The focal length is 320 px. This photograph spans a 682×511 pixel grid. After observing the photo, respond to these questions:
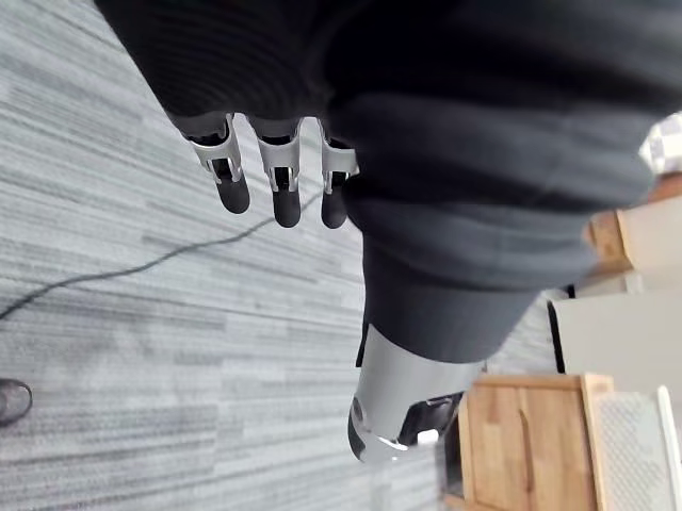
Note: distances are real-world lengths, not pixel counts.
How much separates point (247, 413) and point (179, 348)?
0.199 meters

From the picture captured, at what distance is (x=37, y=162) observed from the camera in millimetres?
522

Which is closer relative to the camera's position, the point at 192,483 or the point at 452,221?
the point at 452,221

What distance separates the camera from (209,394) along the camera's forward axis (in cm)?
63.1

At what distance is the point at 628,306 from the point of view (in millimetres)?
1942

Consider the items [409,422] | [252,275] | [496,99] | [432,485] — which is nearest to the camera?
[496,99]

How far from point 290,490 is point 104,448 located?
386mm

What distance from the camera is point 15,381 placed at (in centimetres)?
45.5

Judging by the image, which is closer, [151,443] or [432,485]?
[151,443]

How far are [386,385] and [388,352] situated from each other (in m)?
0.013

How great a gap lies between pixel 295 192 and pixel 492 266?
13.3 centimetres

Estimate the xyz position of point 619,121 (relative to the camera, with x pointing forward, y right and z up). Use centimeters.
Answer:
(4.8, 4.0, 2.2)

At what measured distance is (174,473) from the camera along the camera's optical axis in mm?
568

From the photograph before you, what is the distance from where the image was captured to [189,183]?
2.225ft

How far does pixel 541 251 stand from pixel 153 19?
88 mm

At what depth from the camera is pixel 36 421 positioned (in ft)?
1.518

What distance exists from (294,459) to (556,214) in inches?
32.36

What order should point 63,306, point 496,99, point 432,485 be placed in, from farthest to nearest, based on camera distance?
point 432,485 > point 63,306 > point 496,99

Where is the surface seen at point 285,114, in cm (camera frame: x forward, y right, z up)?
(8.0, -1.6, 3.8)

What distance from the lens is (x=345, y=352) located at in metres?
0.884

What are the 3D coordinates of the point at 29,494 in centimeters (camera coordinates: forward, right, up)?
(44.1, -45.0, -32.1)

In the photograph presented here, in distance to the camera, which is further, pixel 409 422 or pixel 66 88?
pixel 66 88

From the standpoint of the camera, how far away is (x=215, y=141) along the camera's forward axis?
0.404 ft
